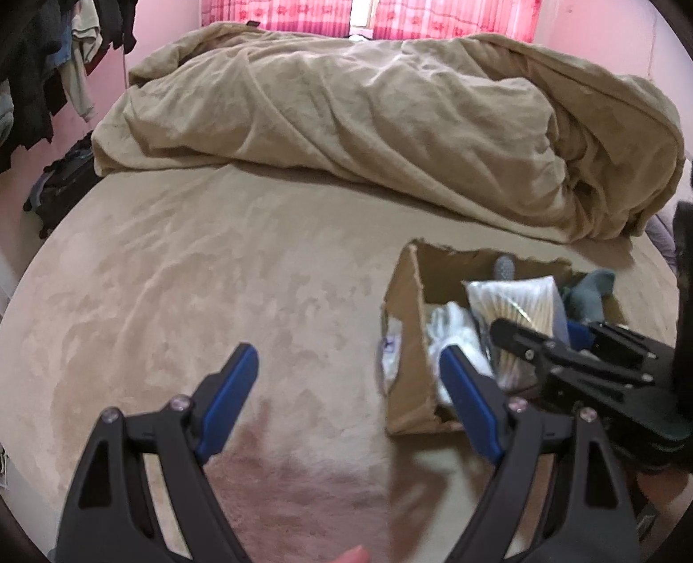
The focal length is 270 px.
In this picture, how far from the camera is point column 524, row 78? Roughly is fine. Depth: 0.28 meters.
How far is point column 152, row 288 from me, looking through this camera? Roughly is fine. I'd say 0.21 meters.
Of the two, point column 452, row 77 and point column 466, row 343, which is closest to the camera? Point column 466, row 343, it seems.
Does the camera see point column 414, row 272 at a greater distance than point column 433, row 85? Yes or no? no
